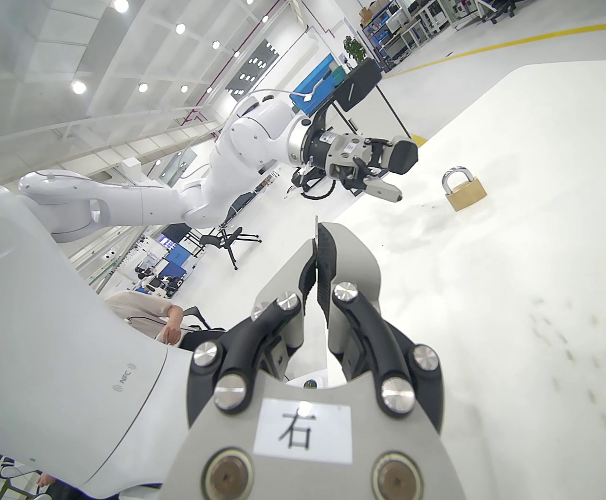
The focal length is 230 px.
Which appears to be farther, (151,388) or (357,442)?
(151,388)

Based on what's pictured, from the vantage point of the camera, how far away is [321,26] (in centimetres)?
499.8

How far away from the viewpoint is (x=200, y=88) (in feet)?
17.652

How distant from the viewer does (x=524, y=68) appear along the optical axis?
0.410 metres

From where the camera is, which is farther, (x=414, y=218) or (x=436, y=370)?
(x=414, y=218)

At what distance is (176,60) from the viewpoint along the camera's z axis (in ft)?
13.703

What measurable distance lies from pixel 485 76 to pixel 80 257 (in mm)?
6651

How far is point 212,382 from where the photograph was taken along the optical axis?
0.065m

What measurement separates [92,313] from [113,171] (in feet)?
18.407

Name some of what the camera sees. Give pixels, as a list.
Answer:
- key (316, 226)

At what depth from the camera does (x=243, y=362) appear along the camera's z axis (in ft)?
0.218

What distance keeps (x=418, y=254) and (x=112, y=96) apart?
5.353 metres

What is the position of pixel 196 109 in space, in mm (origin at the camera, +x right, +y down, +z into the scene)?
(-2619, -3176, 5525)

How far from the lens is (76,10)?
221.7 cm

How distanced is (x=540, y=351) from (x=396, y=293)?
157 millimetres

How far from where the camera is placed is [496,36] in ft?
8.269

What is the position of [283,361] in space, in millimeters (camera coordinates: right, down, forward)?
(-7, 48, 87)

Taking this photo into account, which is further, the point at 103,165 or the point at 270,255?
the point at 103,165
